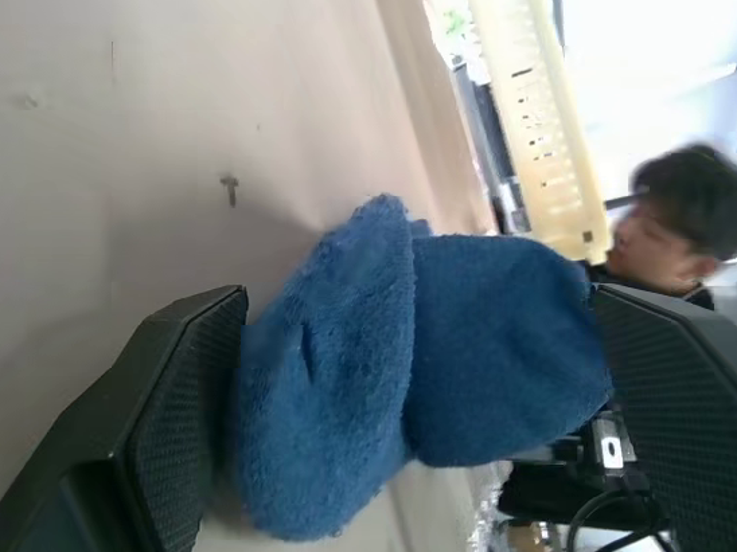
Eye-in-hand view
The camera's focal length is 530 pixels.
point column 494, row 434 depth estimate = 16.6 cm
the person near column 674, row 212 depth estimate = 77.5 cm
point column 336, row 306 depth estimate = 10.5 cm
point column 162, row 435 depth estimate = 6.6 cm
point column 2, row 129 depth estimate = 7.1 cm
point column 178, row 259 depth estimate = 9.4 cm
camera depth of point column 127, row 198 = 8.8 cm
